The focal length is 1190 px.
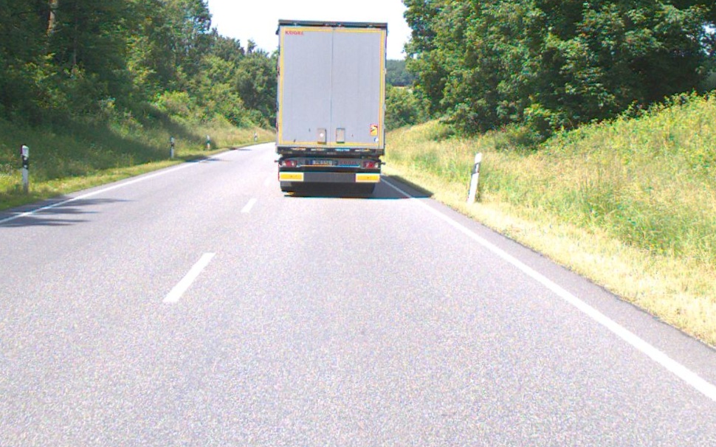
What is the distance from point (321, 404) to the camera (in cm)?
690

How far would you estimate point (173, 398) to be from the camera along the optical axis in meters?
6.95

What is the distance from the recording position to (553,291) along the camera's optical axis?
11904mm

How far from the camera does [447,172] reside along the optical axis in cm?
4190

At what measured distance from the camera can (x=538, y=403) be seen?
6.92 metres

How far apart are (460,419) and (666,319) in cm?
419

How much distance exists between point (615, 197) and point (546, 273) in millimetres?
5206

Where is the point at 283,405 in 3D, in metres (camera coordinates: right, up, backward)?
(-0.43, -0.98, -6.83)

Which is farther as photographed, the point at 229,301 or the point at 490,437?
the point at 229,301

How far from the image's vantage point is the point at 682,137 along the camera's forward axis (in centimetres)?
2749

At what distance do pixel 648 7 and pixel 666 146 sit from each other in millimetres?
9566

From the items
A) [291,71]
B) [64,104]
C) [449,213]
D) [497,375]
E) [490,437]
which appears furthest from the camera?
[64,104]

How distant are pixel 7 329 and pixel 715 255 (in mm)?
8730

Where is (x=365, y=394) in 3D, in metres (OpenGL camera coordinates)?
(0.04, -0.97, -7.21)

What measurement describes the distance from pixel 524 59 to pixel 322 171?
54.3 feet

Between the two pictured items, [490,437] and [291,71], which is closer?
[490,437]

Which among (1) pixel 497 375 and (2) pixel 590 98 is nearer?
(1) pixel 497 375

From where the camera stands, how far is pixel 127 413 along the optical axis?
6.60 m

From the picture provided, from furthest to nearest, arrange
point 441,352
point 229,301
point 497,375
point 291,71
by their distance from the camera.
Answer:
point 291,71, point 229,301, point 441,352, point 497,375

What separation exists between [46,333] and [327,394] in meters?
2.94

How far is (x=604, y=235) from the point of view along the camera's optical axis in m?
19.1

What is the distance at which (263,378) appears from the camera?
755 cm

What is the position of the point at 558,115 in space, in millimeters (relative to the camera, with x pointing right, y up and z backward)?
(6586, 3387, -39044)
